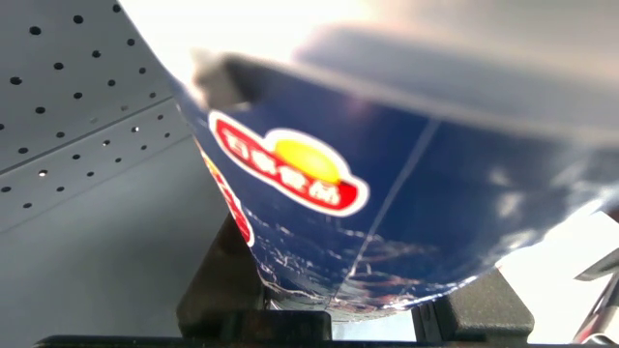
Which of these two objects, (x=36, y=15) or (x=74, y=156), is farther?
(x=74, y=156)

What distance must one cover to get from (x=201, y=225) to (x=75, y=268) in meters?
0.098

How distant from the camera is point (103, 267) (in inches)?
9.69

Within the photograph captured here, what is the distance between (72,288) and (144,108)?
154 millimetres

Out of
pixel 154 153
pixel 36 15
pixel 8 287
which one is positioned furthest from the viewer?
pixel 154 153

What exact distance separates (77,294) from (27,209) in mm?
84

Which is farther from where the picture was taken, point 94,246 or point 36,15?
point 94,246

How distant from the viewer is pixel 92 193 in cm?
27.6

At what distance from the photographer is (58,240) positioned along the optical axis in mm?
253

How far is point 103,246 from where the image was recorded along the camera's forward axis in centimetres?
25.5

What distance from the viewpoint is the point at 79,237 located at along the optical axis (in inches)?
10.11

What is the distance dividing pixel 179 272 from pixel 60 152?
0.437 feet

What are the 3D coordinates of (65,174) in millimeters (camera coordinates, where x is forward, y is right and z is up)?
(258, -202, 3)

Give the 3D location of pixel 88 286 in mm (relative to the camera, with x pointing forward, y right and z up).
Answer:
(236, -167, -82)

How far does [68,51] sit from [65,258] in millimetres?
156

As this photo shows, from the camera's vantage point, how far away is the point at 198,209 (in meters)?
0.284

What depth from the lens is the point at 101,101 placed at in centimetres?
24.6

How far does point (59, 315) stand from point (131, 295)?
0.047 m

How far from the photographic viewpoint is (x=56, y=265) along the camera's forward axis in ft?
0.795

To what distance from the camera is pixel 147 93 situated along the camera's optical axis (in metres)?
0.270

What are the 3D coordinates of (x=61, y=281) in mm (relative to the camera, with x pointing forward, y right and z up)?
(236, -188, -79)

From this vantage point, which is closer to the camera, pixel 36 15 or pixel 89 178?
pixel 36 15

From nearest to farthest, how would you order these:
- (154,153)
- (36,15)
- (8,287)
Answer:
(36,15) < (8,287) < (154,153)
